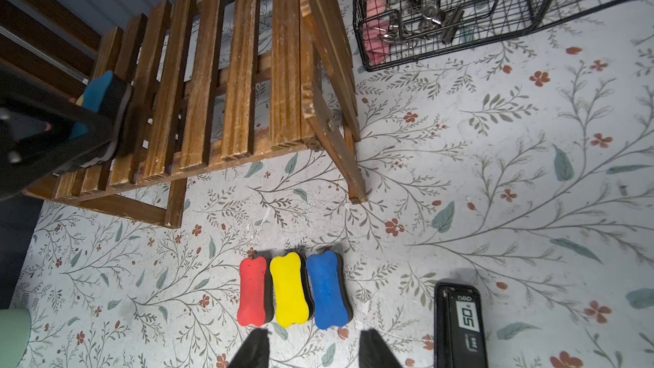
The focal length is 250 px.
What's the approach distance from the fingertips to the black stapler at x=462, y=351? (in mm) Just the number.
57
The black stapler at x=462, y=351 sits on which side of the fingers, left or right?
right
